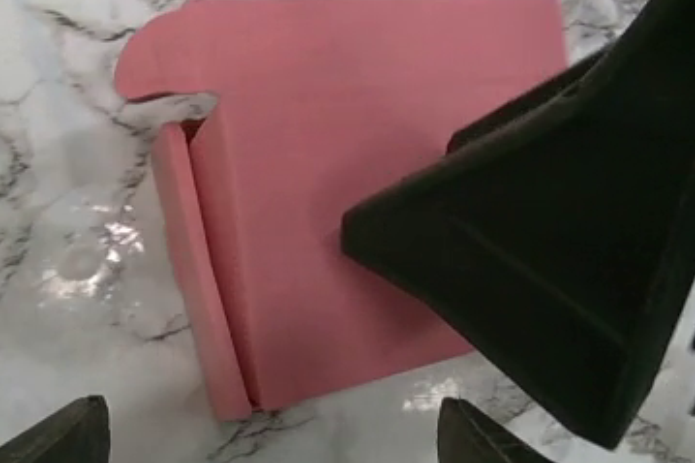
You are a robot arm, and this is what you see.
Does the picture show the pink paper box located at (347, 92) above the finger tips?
Yes.

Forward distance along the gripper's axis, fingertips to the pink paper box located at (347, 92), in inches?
That'd be 3.7 inches.

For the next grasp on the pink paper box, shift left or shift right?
Right!

